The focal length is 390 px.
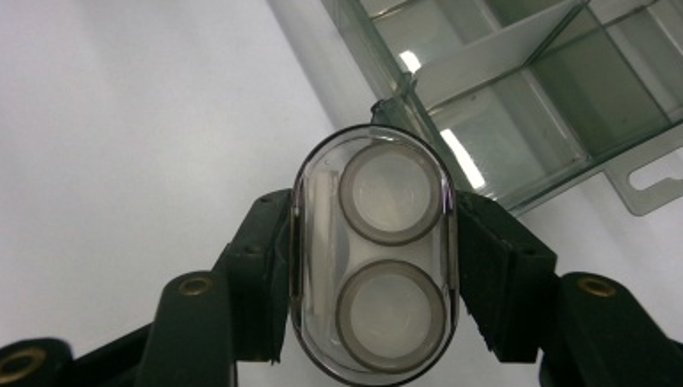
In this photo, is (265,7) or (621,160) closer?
(621,160)

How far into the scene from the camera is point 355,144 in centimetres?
9.0

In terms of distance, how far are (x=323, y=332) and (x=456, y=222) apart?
3.7 centimetres

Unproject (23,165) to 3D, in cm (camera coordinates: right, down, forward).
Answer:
(-12.9, -1.1, 15.5)

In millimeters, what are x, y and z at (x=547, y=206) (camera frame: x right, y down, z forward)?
(80, 5, 151)

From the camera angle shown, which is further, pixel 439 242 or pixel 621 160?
pixel 621 160

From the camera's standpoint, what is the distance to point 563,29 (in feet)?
0.444

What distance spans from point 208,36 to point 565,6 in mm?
136

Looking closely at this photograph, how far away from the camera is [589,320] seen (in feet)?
0.185

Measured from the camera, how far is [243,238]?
2.89 inches

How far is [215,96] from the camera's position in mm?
161

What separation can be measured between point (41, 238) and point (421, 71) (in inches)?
6.08

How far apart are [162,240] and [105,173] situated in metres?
0.037

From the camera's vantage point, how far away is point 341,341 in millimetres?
77

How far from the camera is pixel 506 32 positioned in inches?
4.71

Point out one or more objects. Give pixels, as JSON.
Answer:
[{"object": "clear oval case", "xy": [371, 254]}]

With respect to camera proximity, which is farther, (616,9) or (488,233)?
(616,9)

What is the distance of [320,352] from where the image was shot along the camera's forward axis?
0.082m
